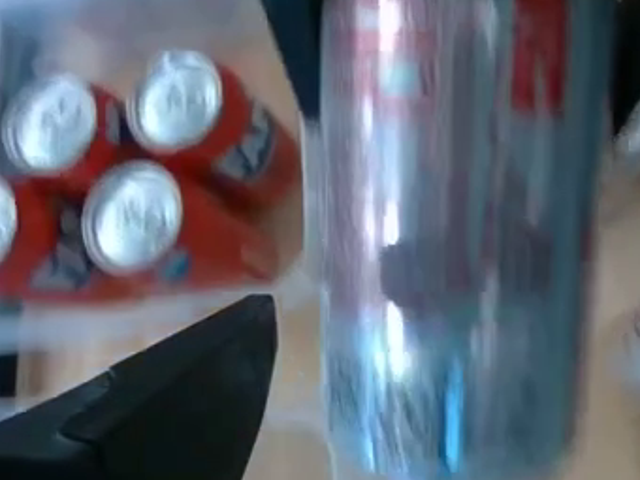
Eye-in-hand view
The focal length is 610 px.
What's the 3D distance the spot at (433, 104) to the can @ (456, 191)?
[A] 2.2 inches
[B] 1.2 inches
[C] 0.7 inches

[C]

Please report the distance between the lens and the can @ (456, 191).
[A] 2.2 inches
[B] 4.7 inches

[B]

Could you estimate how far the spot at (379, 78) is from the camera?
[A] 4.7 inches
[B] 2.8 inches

[A]

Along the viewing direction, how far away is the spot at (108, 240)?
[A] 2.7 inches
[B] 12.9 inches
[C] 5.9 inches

[B]

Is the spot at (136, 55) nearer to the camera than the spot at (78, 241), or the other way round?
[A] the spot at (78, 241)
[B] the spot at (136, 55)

[A]

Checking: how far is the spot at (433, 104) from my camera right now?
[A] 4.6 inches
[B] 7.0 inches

[A]

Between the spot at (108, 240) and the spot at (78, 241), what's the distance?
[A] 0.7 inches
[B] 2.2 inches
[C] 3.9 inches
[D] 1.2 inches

[B]

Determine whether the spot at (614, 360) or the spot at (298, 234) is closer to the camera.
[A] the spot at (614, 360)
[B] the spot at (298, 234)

[A]

